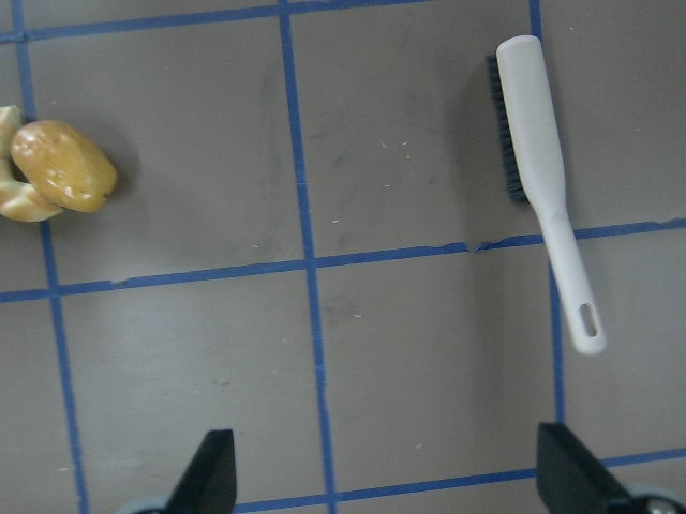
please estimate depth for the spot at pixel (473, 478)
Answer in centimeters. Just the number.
50.7
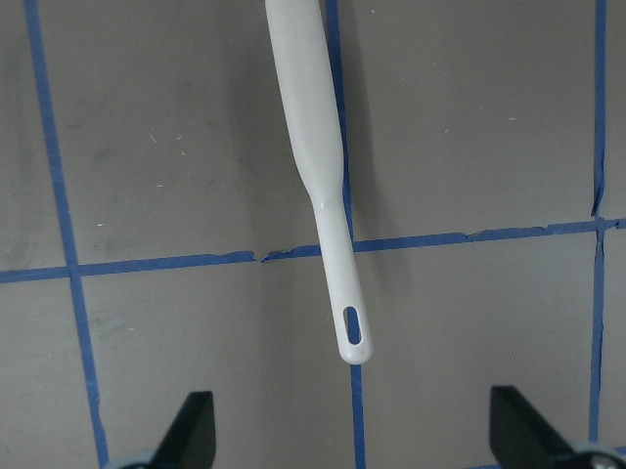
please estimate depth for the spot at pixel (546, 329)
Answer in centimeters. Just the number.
43.2
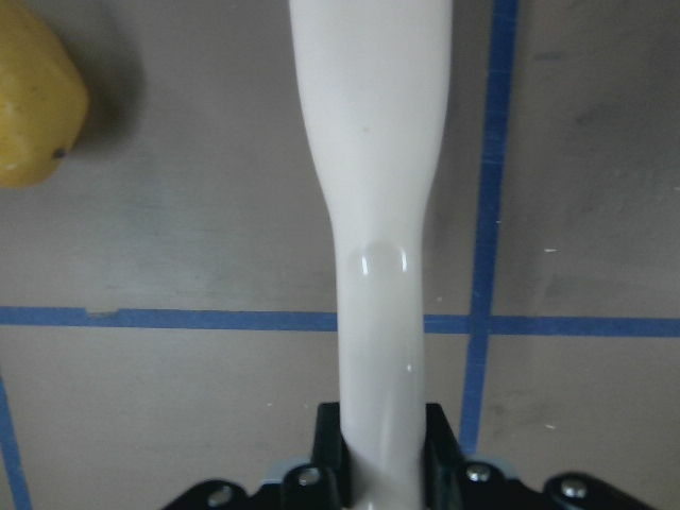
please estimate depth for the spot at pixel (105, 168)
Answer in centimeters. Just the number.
21.7
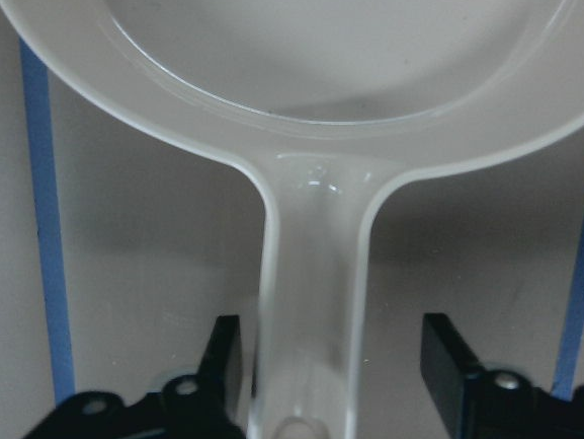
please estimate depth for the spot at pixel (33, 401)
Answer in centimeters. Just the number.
22.5
